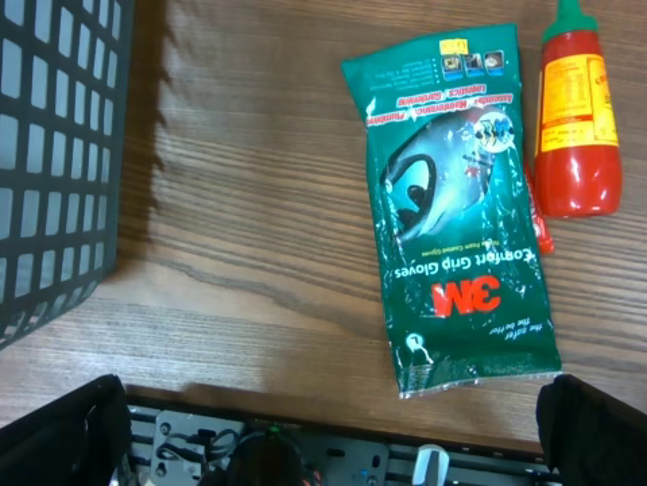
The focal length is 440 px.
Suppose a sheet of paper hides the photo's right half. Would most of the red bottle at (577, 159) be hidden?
yes
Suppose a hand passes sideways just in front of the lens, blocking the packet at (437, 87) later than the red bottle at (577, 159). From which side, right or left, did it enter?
right
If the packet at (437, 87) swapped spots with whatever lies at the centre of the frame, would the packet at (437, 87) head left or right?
left
